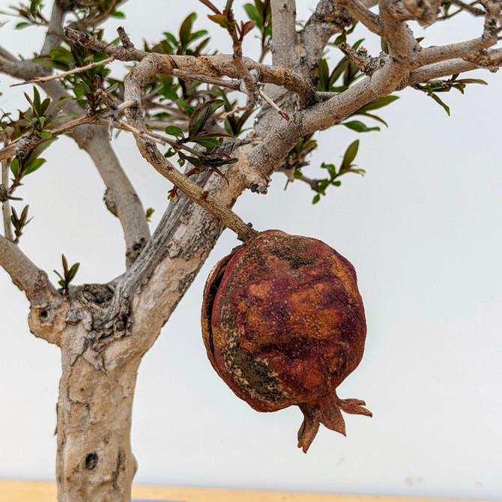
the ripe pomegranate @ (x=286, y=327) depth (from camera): 28.2 centimeters
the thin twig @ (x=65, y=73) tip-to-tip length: 3.3 centimeters
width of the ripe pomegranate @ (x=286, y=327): 5.3 centimeters
